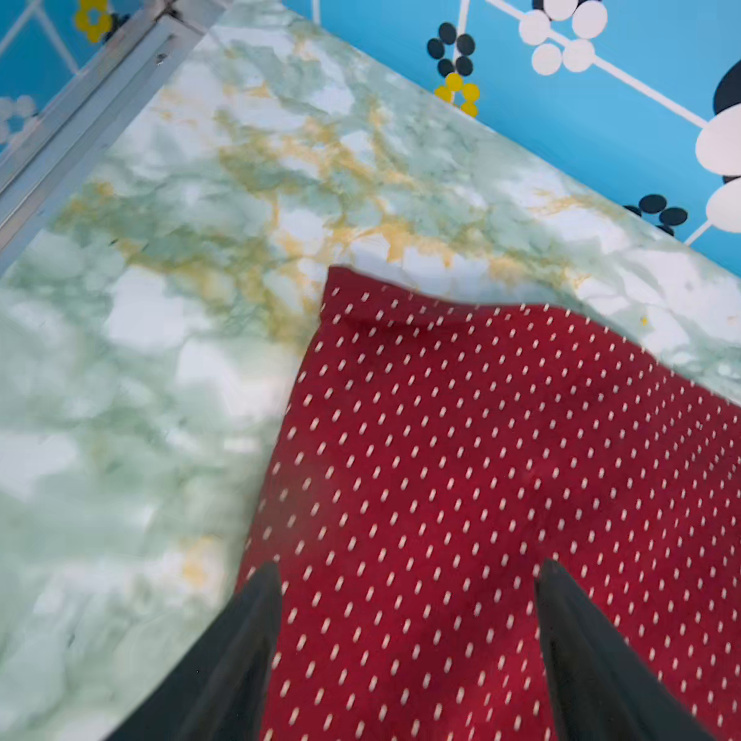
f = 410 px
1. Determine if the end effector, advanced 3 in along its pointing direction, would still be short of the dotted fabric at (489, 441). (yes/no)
Yes
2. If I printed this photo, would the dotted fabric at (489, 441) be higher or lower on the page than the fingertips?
Higher
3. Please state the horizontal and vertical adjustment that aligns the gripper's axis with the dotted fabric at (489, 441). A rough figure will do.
Right 2 in, then down 3 in
